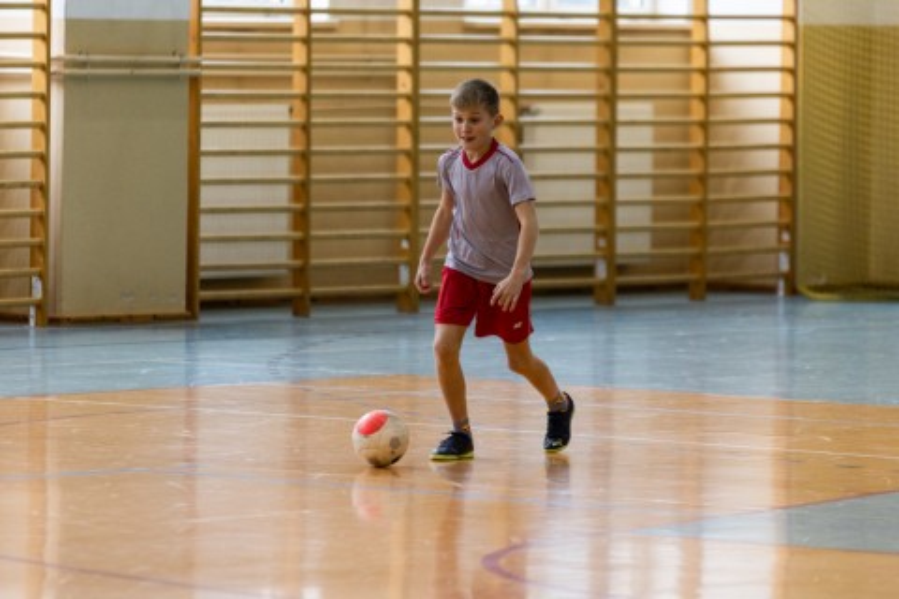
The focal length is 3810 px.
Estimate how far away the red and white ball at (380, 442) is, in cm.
1255.2
